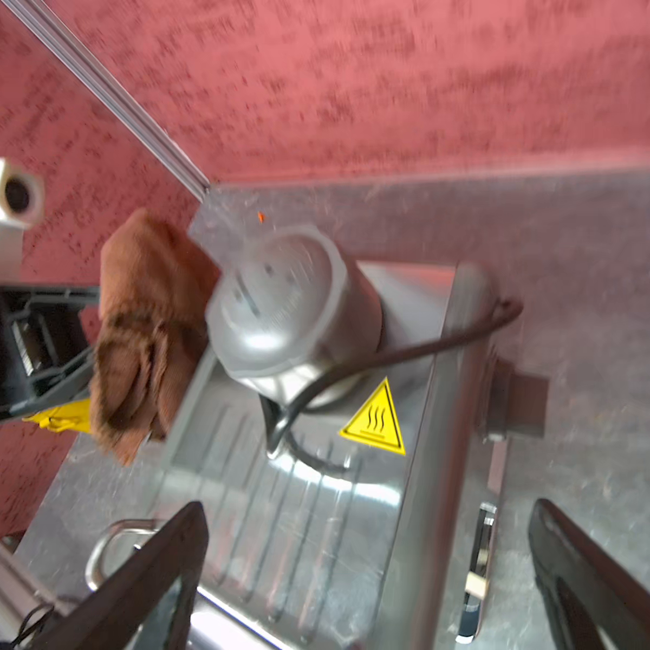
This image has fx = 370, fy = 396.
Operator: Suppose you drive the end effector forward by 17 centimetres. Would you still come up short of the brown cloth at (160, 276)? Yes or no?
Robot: no
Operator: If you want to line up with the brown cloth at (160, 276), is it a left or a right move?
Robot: Left, judging by the image.
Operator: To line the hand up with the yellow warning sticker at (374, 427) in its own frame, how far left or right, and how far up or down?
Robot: Shift 0.5 centimetres right and 2.7 centimetres down.
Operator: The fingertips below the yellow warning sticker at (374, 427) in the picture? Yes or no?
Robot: Yes.
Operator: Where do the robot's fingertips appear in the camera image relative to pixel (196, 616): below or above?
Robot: In the camera image, the robot's fingertips are above pixel (196, 616).
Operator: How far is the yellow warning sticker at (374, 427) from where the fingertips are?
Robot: Roughly 7.0 centimetres.
